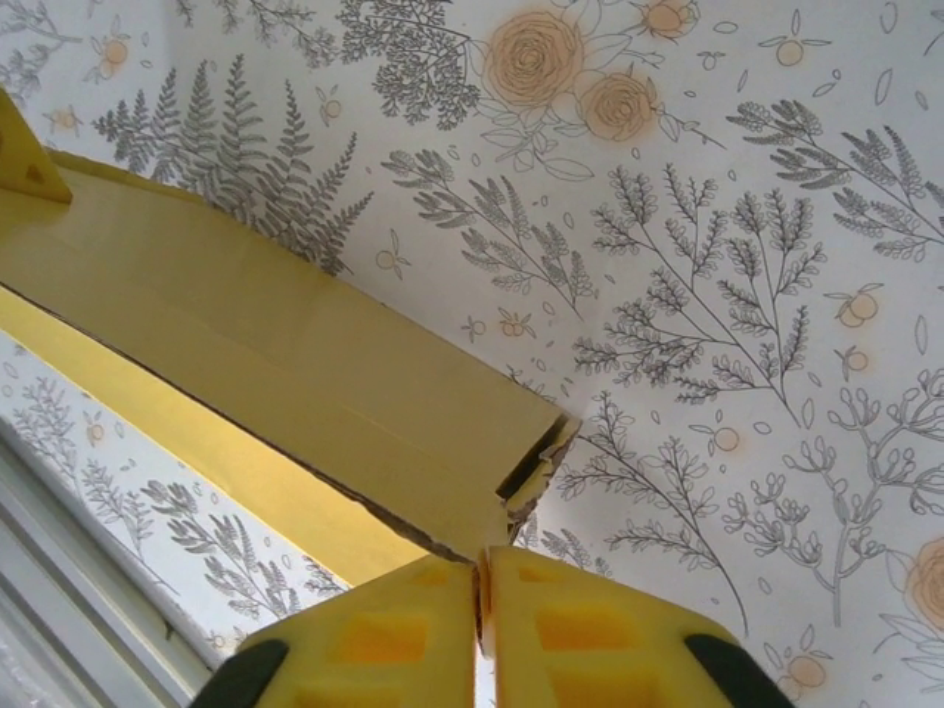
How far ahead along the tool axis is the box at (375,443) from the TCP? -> about 2.7 cm
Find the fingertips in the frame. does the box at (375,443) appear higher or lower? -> higher
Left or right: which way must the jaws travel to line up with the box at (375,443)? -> left
